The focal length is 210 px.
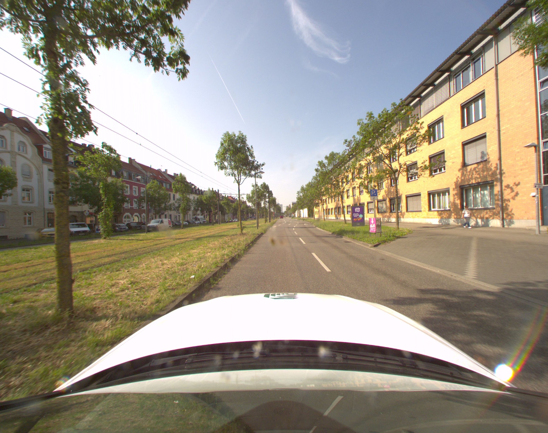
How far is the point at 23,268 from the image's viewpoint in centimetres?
743

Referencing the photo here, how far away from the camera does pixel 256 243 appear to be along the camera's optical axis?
12.0 m

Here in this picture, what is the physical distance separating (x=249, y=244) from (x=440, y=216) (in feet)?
63.4

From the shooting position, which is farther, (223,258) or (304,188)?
(304,188)

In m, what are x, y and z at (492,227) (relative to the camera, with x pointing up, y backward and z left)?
(-0.83, -14.32, -15.02)

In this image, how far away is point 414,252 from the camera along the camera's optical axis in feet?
26.6

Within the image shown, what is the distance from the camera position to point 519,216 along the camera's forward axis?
43.1 ft

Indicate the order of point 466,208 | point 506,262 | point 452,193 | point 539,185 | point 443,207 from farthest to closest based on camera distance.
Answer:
point 443,207
point 452,193
point 466,208
point 539,185
point 506,262

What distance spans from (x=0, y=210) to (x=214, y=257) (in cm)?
3699

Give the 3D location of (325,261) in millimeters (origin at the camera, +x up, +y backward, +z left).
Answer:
(-1554, -6936, -1628)

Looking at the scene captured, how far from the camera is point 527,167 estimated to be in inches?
496

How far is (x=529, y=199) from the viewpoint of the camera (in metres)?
12.6

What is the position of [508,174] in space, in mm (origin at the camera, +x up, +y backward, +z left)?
(2700, -13665, -15368)

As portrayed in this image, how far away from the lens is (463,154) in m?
17.0

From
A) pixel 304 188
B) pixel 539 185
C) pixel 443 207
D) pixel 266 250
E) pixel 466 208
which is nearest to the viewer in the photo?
pixel 266 250

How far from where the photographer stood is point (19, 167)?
27.5 metres

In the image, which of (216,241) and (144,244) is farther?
(144,244)

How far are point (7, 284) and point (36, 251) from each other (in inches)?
327

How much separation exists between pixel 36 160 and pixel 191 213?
166ft

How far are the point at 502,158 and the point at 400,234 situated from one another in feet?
29.6

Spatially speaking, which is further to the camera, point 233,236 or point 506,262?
point 233,236

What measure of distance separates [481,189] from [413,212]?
25.8 feet

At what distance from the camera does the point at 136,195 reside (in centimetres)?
4973
